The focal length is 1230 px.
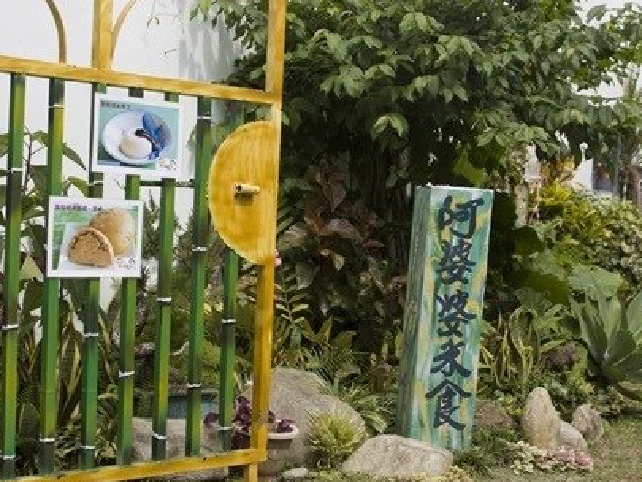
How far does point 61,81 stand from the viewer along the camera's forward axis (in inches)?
178

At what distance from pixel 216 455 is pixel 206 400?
3.20 feet

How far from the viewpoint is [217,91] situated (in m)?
4.98

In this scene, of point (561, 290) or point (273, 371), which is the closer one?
point (273, 371)

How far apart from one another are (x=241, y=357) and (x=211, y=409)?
2.38ft

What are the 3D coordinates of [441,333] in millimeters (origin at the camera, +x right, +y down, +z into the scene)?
(620, 478, 6353)

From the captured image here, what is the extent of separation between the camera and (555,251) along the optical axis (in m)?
10.1

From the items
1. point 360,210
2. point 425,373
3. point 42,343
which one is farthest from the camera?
point 360,210

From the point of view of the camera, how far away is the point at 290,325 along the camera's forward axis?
23.4 feet

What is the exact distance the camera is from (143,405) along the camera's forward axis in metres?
5.83

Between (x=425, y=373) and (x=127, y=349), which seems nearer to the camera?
(x=127, y=349)

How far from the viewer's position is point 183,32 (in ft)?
23.9

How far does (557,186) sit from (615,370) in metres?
3.59

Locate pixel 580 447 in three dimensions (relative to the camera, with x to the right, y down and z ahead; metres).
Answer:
(1.42, 1.13, 6.76)

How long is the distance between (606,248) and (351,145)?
491cm

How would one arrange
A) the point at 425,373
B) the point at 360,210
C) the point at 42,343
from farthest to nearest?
the point at 360,210, the point at 425,373, the point at 42,343

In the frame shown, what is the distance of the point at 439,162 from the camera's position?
7.86m

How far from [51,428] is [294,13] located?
3564mm

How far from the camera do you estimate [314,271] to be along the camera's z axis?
24.2ft

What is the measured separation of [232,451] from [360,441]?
963 mm

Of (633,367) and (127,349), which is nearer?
(127,349)

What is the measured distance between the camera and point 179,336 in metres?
6.13

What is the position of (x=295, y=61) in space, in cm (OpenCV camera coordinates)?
(-15, -109, 743)
